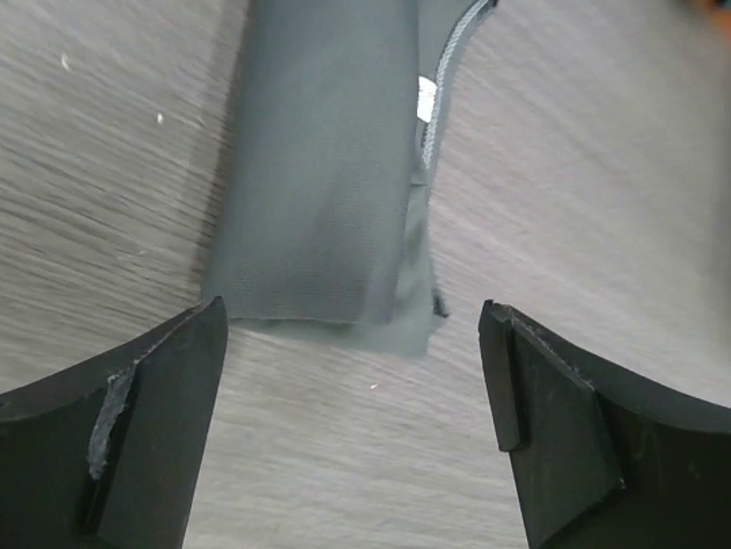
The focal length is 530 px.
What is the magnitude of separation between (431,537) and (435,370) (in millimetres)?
83

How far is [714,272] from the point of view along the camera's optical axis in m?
0.394

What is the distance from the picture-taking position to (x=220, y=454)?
0.211 metres

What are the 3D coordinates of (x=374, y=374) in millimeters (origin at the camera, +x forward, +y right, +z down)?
(246, 4, 46)

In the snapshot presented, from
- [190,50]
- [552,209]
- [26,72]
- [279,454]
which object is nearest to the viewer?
[26,72]

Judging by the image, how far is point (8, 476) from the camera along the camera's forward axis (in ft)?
0.200

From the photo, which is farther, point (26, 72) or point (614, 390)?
point (26, 72)

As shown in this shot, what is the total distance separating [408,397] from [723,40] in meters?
0.371

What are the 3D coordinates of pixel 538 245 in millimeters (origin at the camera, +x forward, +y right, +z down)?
(299, 97, -17)

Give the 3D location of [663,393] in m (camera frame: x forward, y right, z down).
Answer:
(0.087, 0.049, 0.019)

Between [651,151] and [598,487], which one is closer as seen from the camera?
[598,487]

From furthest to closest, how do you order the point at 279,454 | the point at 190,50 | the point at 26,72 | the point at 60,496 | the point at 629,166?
the point at 629,166 > the point at 279,454 > the point at 190,50 > the point at 26,72 > the point at 60,496

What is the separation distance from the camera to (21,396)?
82 mm

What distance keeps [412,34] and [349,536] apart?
215mm

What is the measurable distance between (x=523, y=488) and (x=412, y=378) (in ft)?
0.450

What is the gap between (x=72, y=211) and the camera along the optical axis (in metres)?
0.182

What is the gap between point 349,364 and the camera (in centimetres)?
24.0

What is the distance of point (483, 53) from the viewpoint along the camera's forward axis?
0.274 m

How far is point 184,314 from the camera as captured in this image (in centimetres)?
13.1

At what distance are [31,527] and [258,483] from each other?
0.528ft

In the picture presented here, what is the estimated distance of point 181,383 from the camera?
0.116 metres

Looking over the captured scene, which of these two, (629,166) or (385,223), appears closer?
(385,223)

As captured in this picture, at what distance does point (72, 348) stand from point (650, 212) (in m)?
0.343
